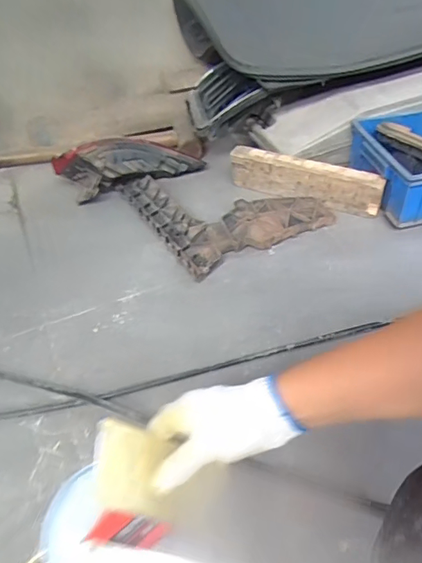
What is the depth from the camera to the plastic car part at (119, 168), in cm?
116.2
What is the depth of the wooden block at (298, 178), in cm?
110.4
